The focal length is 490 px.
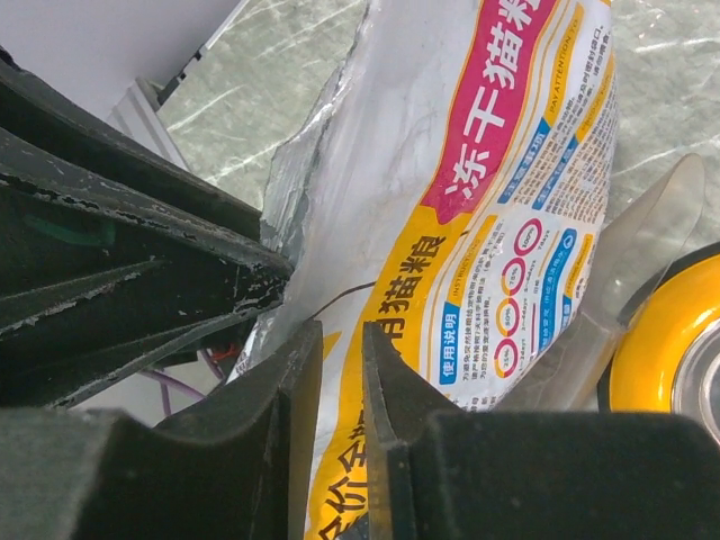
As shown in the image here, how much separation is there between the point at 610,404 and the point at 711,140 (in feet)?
0.640

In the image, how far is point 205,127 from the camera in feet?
1.707

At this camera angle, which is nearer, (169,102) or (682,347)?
(682,347)

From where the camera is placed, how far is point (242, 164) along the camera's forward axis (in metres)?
0.498

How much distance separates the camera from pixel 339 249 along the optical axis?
13.7cm

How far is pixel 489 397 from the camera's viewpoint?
21.8 cm

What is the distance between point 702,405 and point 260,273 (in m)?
0.323

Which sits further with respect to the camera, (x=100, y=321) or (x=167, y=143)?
(x=167, y=143)

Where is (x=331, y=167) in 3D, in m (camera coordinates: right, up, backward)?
(-0.007, 0.026, -0.125)

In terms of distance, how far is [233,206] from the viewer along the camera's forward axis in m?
0.137

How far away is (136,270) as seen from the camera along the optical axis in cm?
11.1

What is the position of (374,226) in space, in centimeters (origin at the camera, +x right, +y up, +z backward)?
(0.4, 1.3, -14.2)

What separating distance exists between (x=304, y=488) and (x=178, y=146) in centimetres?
50.5

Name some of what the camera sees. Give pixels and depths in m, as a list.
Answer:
- magenta label (455,203): 0.161 m

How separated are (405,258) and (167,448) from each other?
12.3 centimetres

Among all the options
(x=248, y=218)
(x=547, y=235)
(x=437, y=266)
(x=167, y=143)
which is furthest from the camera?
(x=167, y=143)

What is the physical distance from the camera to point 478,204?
17.3 cm

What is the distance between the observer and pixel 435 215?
15.8 centimetres
